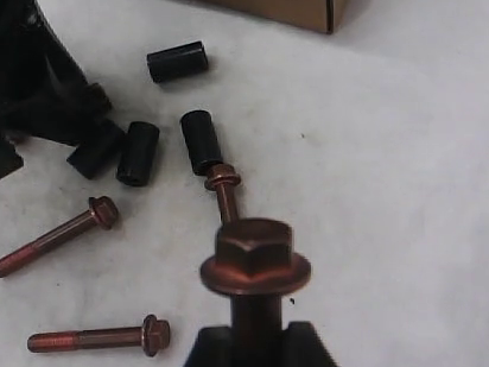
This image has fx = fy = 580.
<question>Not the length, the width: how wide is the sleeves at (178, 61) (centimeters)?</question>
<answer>Approximately 1.6 centimeters.</answer>
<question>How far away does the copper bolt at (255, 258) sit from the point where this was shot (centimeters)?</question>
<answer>The copper bolt at (255, 258) sits about 9.5 centimeters away.</answer>
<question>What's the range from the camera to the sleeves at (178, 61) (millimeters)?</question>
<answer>315 millimeters, roughly.</answer>
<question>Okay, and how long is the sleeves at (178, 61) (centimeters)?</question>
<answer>3.2 centimeters end to end.</answer>
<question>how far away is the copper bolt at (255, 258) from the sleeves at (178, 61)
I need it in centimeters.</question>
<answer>It comes to 23.8 centimeters.</answer>
